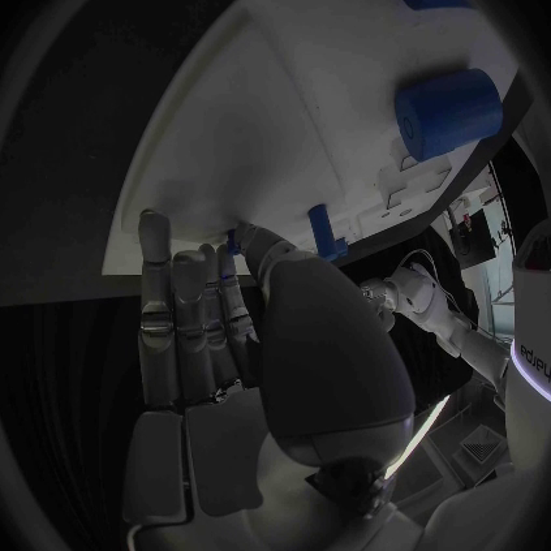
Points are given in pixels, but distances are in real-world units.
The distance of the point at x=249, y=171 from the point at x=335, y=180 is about 8cm.
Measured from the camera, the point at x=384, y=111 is 8cm away.
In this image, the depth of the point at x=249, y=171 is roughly 10cm.
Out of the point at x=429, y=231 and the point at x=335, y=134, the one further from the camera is the point at x=429, y=231.
